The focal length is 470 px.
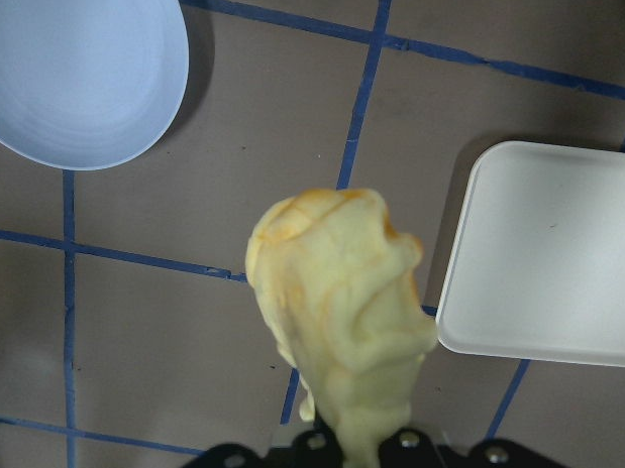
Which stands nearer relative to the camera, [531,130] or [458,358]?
[531,130]

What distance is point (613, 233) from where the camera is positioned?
436 mm

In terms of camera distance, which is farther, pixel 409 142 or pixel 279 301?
pixel 409 142

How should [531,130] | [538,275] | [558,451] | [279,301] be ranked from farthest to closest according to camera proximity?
[558,451], [538,275], [531,130], [279,301]

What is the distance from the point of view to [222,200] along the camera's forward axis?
432 millimetres

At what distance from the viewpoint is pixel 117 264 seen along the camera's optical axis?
46.0 cm

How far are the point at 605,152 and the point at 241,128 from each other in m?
0.319

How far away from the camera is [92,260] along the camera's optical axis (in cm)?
45.9

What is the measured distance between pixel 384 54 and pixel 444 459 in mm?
337

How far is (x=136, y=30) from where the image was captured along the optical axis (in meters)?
0.374

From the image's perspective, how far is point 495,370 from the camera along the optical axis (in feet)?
1.651

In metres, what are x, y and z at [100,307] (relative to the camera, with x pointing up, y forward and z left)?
(-0.075, 0.480, 0.217)

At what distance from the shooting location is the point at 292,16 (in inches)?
14.48

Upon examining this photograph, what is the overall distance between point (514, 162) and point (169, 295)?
35.2 cm

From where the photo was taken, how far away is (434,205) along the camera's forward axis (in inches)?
16.92

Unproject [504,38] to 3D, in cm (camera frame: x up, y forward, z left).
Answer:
(15.7, 37.1, -15.4)

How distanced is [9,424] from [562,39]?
0.697 metres

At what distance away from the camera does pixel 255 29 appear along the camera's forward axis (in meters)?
0.373

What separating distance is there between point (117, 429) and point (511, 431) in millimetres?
458

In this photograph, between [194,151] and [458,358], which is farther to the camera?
[458,358]

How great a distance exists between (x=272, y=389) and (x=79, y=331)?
21.4 cm

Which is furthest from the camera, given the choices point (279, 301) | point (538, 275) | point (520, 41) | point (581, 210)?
point (538, 275)

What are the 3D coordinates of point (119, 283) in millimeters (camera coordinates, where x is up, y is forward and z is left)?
(-50, 469, 193)
